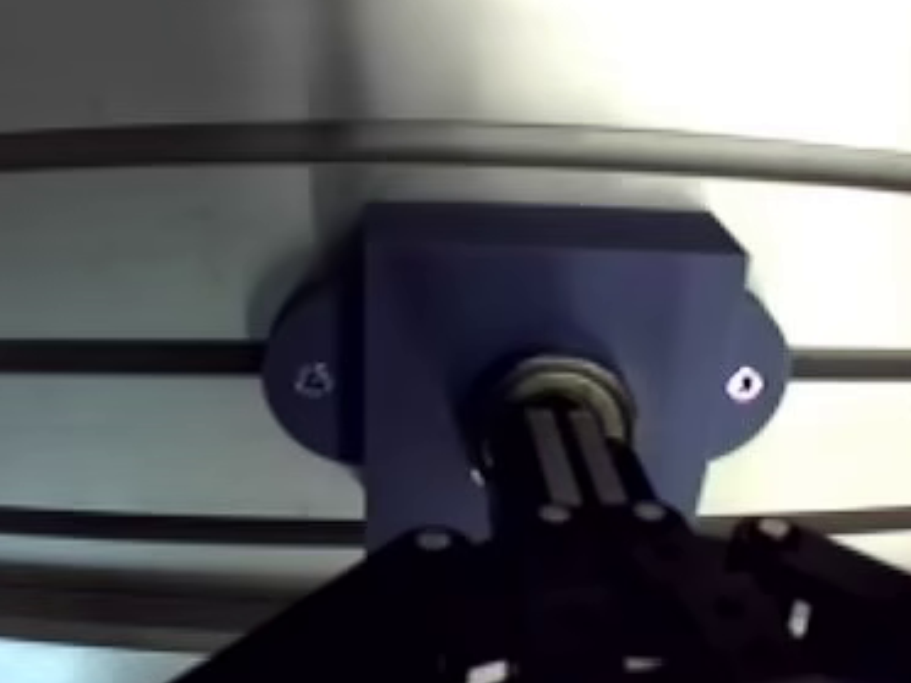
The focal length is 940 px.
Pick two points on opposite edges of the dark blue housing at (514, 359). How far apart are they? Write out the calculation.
Physical size ≈ 11.6 cm
Opposite edges: (263, 388), (779, 329)
Size in pixels = √((779 - 263)² + (388 - 329)²) = 519 px
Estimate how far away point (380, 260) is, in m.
0.175
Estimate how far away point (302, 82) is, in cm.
18.1
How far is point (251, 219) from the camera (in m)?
0.195
